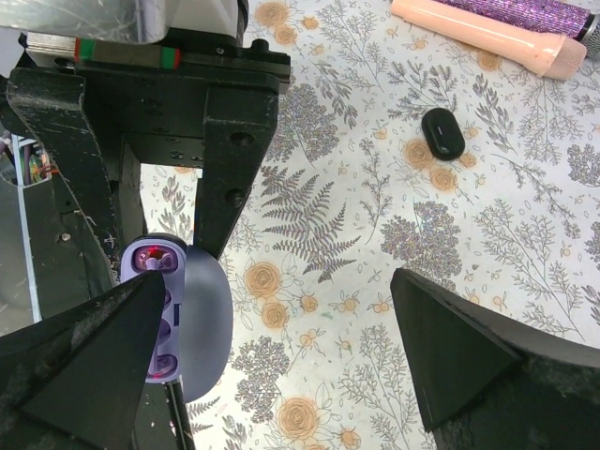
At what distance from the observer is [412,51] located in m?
0.533

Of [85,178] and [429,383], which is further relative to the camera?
[85,178]

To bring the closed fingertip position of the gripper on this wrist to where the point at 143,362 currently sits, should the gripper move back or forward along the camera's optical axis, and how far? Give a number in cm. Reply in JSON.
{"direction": "back", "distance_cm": 2.5}

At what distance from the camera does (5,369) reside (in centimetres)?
6.2

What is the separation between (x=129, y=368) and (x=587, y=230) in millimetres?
508

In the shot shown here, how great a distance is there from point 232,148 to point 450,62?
486 mm

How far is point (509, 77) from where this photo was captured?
0.520 m

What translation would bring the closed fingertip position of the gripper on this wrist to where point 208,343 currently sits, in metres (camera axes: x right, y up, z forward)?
(-0.026, -0.025, 0.003)

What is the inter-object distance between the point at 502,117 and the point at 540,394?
50.9 cm

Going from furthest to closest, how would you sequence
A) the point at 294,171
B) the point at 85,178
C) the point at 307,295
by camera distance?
the point at 294,171
the point at 307,295
the point at 85,178

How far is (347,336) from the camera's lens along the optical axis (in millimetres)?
431

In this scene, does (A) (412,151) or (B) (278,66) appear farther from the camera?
(A) (412,151)

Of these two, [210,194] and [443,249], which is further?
[443,249]

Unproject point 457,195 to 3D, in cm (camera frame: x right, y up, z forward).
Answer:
(18.1, 3.4, 47.5)

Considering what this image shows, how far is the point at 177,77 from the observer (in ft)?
0.389

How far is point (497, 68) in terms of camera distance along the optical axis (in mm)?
524

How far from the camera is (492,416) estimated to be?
82 millimetres

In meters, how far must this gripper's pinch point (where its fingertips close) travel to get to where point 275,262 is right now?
0.307

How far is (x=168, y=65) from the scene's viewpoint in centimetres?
11.8

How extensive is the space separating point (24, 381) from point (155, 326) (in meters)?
0.070

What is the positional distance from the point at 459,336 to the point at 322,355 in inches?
13.73

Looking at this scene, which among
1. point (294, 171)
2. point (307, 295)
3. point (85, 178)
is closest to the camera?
point (85, 178)

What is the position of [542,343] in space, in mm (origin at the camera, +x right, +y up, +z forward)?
(47, -23, 81)

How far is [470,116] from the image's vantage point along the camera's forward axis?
1.656ft

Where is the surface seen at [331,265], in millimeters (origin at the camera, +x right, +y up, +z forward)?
(34, -46, 453)

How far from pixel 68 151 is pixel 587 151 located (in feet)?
1.809

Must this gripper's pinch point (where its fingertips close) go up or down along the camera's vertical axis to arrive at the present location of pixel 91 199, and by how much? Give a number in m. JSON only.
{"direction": "up", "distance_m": 0.030}
